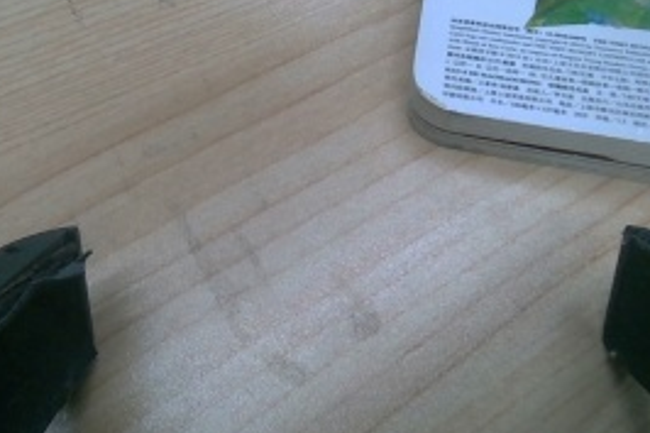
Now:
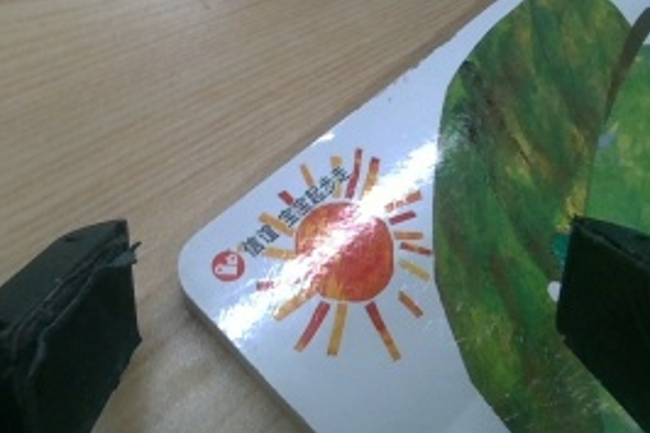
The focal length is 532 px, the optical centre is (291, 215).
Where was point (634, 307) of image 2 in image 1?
on the gripper
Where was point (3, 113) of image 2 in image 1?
out of view
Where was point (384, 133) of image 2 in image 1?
out of view
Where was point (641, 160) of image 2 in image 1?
out of view
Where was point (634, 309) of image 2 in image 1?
on the gripper
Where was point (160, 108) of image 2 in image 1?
out of view
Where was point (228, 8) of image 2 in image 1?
out of view
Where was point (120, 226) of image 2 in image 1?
on the gripper
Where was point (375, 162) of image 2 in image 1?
out of view
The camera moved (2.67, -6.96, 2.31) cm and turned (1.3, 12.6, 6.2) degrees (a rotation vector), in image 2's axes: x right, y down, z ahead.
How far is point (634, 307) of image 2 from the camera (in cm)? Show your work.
Same point in image 1: it moves with the camera, so can't triangulate
Estimated depth ≈ 7.5 cm
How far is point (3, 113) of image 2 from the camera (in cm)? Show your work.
Same point in image 1: out of view, so can't triangulate
Estimated depth ≈ 13.2 cm
